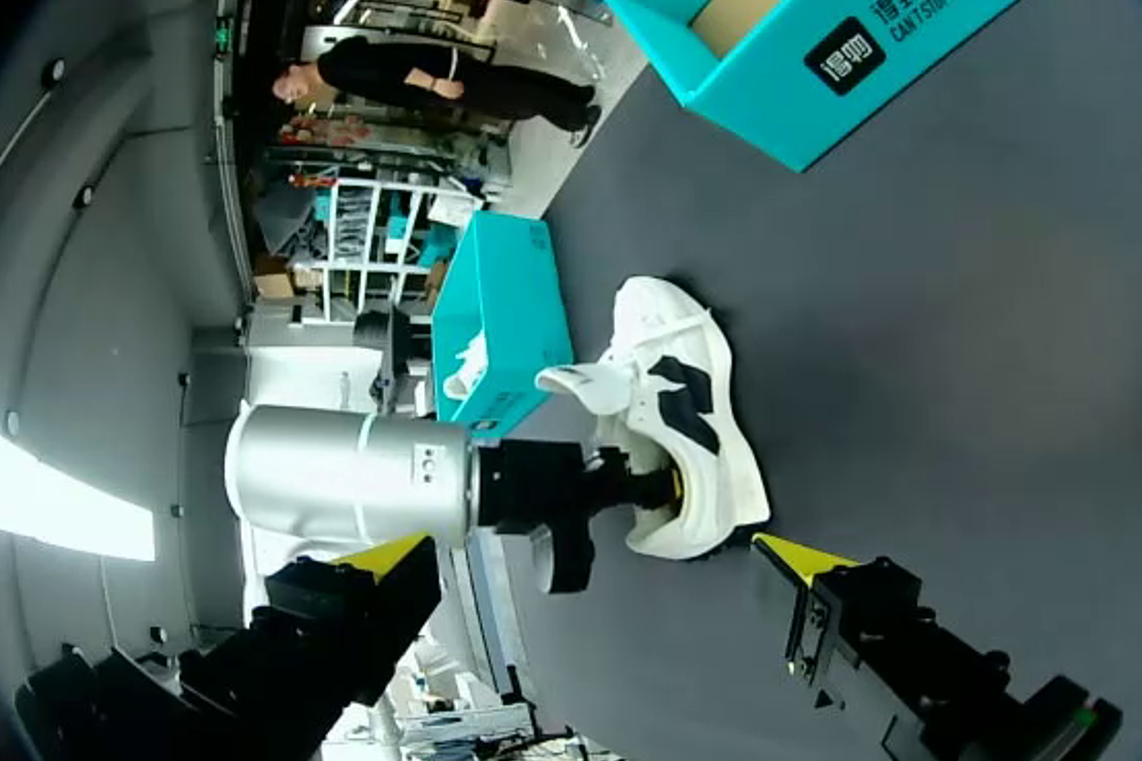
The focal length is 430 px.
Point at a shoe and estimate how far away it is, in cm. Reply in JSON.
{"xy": [666, 366], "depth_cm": 38.9}
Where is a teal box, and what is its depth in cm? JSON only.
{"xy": [501, 287], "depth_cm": 64.1}
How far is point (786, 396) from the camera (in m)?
0.35
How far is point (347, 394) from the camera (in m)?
3.85
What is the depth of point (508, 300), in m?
0.64
